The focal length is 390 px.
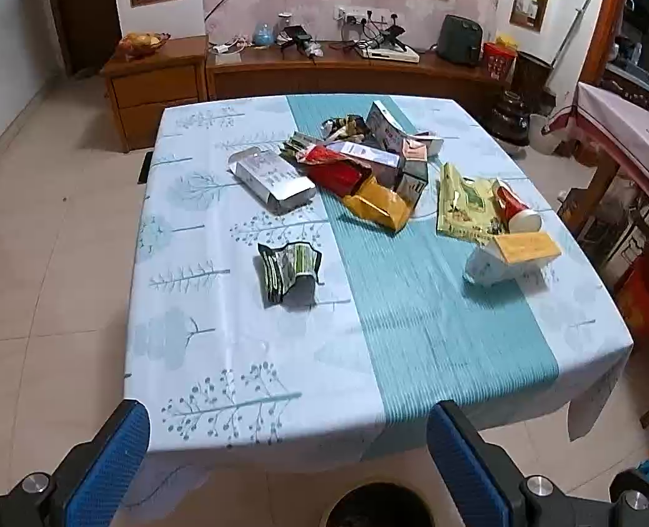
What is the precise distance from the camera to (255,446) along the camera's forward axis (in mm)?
309

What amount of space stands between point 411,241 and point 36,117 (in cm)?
300.6

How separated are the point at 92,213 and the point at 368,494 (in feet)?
4.91

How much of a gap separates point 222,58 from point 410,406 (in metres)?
1.94

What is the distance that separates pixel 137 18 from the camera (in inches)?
61.20

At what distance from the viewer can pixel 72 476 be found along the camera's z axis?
65 mm

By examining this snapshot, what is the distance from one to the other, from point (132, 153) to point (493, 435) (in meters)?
1.98

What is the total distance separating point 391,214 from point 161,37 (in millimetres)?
1654

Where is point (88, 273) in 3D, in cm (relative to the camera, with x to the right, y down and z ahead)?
(-85.9, 1.9, 121.9)

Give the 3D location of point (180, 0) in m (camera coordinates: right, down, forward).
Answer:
(-0.696, -1.408, 1.566)

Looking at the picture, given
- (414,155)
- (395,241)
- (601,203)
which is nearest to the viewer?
(395,241)

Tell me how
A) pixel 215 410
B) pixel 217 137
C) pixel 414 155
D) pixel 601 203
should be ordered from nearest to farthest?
pixel 215 410, pixel 414 155, pixel 217 137, pixel 601 203

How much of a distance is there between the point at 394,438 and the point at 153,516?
29.3cm

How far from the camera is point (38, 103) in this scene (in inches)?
89.38

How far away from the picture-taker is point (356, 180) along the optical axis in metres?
0.51

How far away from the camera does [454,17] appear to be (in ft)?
6.25

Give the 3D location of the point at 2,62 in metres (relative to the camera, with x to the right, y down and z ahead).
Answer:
(-2.161, -1.514, 1.702)

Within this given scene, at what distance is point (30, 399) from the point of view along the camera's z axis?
0.87 metres

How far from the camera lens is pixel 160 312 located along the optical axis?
385 millimetres

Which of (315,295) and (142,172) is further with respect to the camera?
(142,172)

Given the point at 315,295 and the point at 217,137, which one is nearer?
the point at 315,295

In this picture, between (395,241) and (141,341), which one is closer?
(141,341)

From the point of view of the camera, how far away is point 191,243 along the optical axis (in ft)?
1.49
